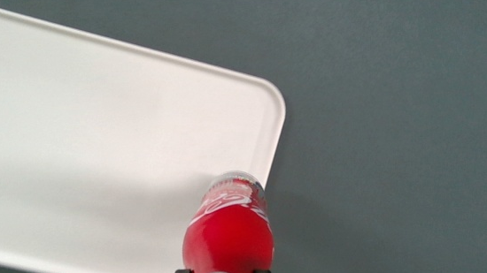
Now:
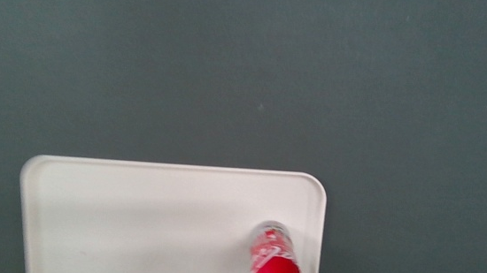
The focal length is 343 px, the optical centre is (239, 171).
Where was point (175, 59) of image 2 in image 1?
out of view
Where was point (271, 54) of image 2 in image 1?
out of view
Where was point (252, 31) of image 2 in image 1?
out of view
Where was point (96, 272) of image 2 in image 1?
[14, 172]
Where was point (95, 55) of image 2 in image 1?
out of view
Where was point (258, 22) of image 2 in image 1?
out of view
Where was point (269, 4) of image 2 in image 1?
out of view
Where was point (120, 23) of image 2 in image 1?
out of view
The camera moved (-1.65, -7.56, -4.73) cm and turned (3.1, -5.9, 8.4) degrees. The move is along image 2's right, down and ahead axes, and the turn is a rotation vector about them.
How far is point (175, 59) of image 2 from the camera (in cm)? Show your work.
Match in image 1: out of view, so can't triangulate
Estimated depth ≈ 37.6 cm
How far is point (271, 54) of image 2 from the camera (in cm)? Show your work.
Match in image 1: out of view, so can't triangulate
Estimated depth ≈ 37.3 cm
